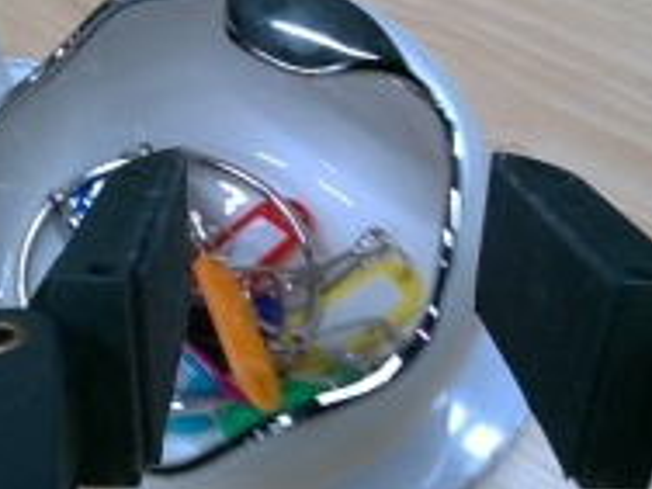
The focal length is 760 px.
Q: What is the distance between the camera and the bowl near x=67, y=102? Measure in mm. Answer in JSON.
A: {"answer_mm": 213}
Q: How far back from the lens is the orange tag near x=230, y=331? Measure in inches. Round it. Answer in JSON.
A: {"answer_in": 7}
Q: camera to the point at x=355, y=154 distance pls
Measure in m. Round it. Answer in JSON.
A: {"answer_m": 0.22}
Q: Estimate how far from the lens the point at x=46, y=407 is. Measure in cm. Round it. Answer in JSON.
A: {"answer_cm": 6}
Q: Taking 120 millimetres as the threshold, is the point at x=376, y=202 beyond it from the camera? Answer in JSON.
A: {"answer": true}
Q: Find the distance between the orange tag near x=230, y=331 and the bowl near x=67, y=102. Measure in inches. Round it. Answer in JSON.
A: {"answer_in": 3}
